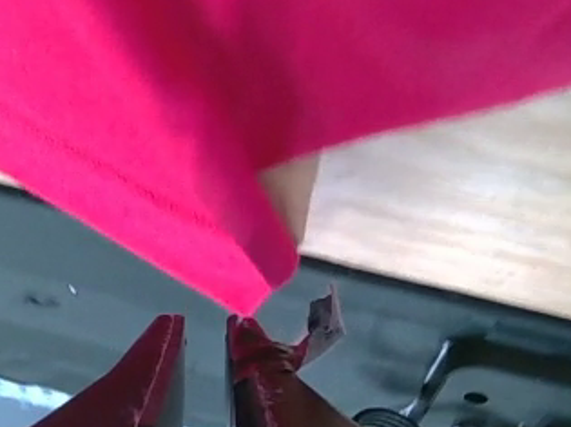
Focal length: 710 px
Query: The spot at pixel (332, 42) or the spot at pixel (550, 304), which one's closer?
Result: I'd say the spot at pixel (332, 42).
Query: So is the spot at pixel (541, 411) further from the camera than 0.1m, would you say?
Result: Yes.
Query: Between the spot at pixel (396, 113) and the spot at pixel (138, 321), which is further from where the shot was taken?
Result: the spot at pixel (138, 321)
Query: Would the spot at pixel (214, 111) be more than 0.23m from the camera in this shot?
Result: No.
